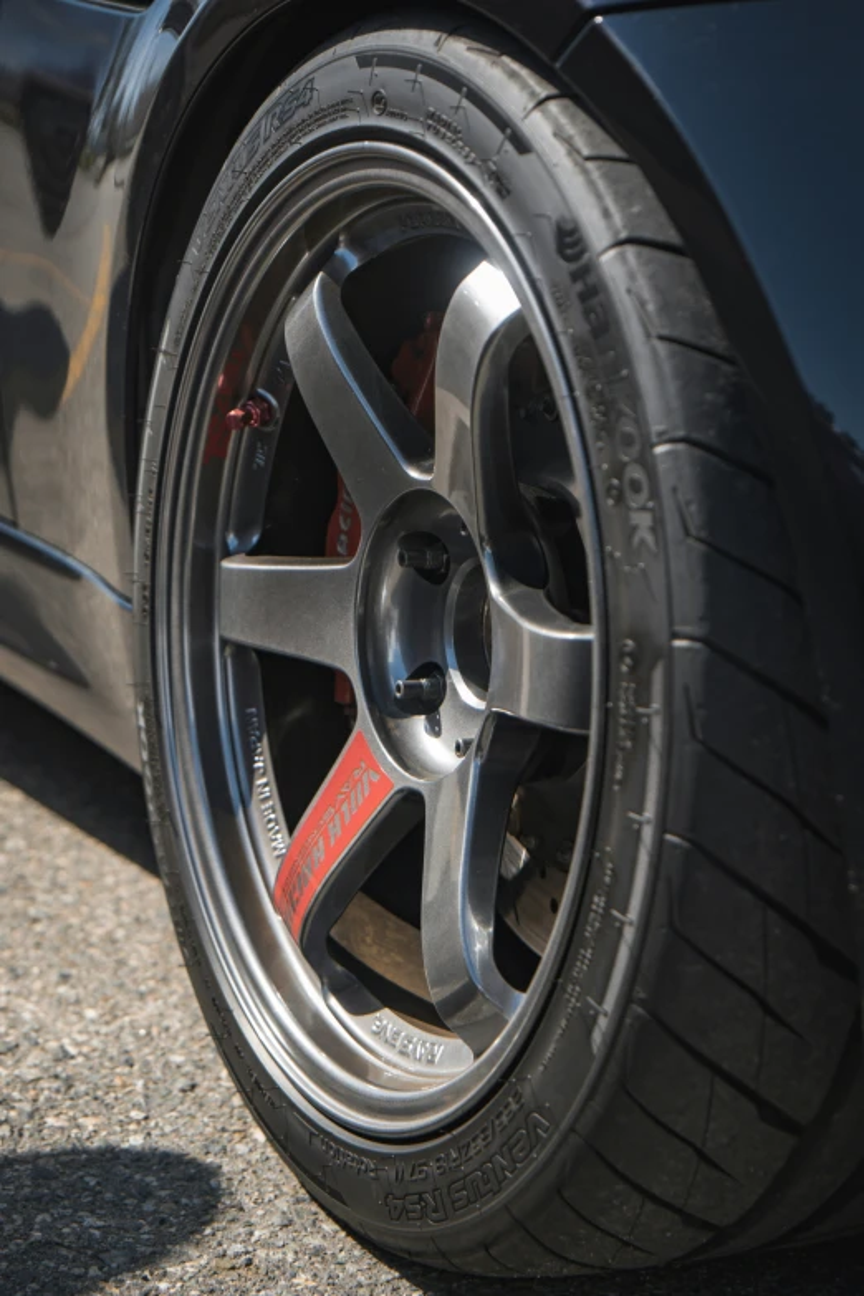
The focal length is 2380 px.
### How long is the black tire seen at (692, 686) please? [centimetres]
55.0 cm

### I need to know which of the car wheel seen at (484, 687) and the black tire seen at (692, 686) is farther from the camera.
the car wheel

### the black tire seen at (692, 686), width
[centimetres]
29.9 cm

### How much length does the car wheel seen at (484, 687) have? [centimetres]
64.0 cm

